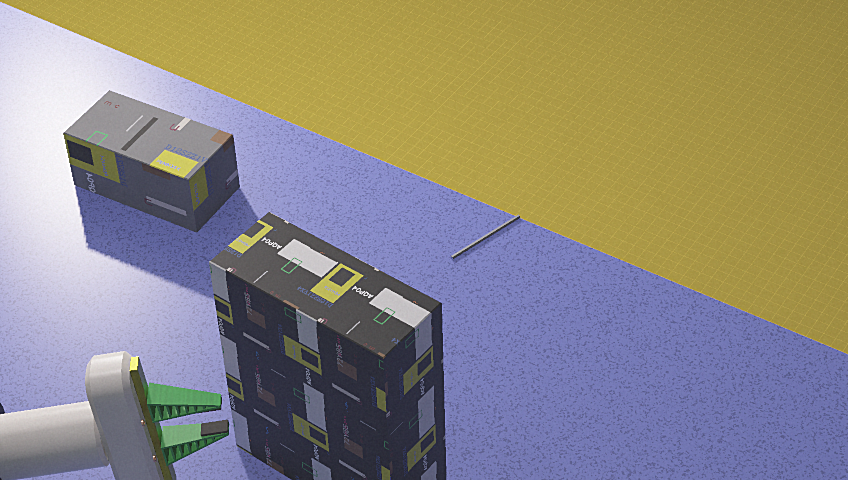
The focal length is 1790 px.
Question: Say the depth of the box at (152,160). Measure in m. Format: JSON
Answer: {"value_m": 1.59}

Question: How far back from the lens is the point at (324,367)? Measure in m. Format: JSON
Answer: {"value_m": 1.27}

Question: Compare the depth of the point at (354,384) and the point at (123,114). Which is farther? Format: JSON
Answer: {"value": "point at (123,114)"}

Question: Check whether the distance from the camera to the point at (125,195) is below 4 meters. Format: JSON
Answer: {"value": true}

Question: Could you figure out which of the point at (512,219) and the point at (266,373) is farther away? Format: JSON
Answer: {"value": "point at (512,219)"}

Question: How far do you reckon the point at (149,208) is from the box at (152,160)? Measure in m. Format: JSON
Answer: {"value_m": 0.06}

